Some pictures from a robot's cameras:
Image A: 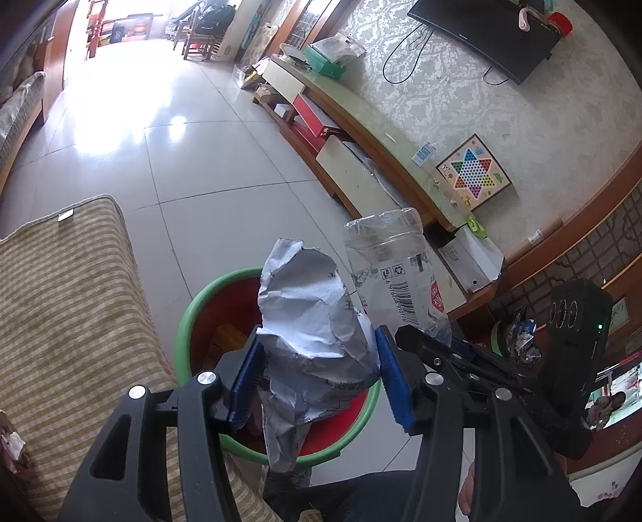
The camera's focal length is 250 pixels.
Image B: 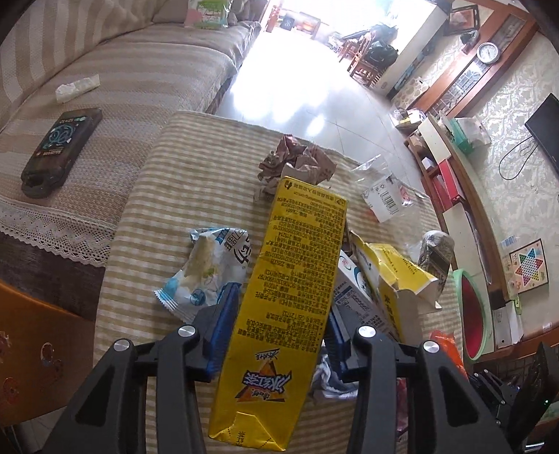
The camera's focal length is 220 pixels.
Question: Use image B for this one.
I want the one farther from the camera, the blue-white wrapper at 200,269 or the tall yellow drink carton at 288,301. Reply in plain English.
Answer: Of the blue-white wrapper at 200,269 and the tall yellow drink carton at 288,301, the one farther from the camera is the blue-white wrapper.

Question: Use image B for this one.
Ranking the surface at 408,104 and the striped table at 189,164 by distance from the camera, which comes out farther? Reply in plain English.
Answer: Of the surface at 408,104 and the striped table at 189,164, the camera is farther from the surface at 408,104.

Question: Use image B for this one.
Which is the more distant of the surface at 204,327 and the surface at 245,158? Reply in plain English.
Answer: Checking the surface at 204,327 against the surface at 245,158, the farther from the camera turns out to be the surface at 245,158.

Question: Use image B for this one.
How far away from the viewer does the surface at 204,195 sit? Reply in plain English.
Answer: The z-distance from the camera to the surface at 204,195 is 22.4 cm.

